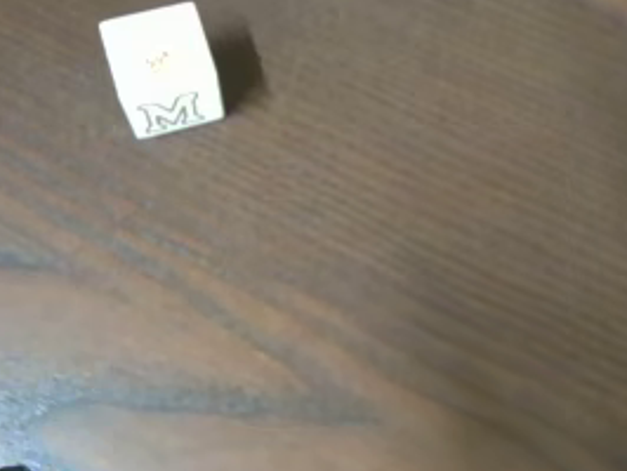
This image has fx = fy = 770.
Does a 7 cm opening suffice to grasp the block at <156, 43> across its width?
Yes
